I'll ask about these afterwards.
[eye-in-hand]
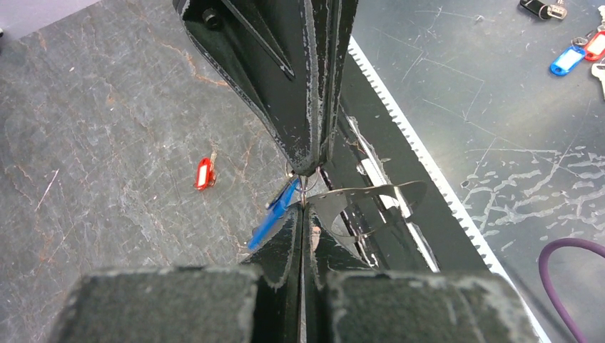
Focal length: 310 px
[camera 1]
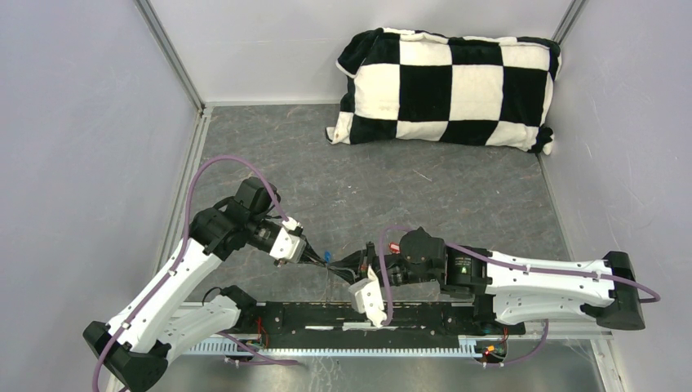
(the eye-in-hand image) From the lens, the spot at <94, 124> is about 49.7 cm away.
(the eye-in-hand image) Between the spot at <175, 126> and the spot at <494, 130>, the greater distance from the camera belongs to the spot at <175, 126>.
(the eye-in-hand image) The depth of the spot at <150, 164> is 45.1 cm.
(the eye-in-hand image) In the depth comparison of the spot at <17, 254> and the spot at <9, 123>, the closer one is the spot at <17, 254>.
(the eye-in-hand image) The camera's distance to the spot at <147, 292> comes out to 3.2 cm.
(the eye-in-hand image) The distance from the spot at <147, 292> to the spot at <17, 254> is 57.5 cm.
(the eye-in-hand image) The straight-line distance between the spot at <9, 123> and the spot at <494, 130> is 76.3 cm.
